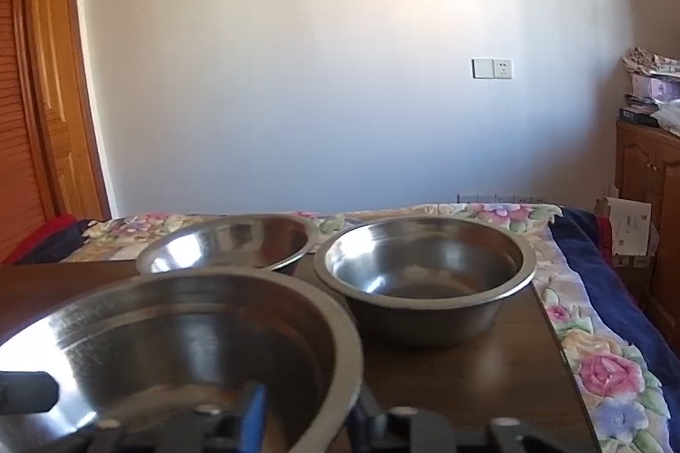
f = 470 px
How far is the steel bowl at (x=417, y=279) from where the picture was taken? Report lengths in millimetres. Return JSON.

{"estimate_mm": 299}

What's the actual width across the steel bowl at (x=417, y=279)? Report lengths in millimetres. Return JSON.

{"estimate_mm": 108}

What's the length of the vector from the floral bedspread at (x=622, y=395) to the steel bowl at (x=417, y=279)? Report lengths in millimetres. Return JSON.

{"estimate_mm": 445}

